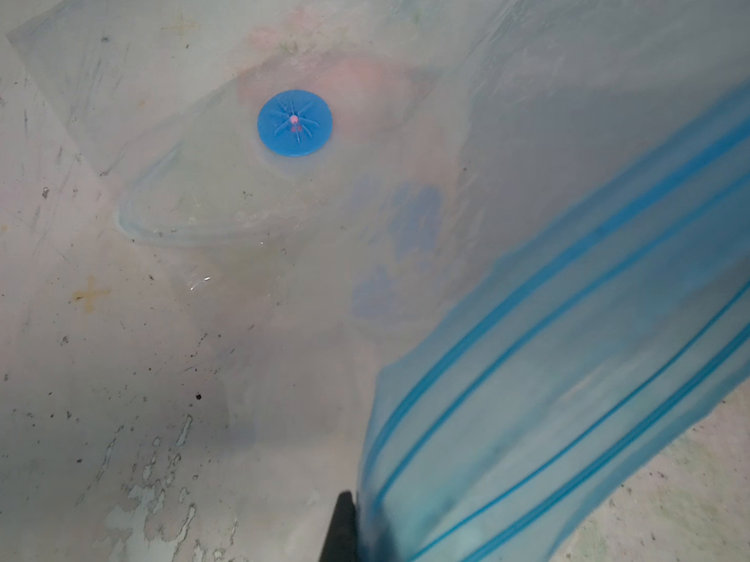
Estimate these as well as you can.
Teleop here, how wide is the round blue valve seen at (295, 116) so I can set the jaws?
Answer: 5.4 centimetres
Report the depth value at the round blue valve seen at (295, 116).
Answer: 25.5 centimetres
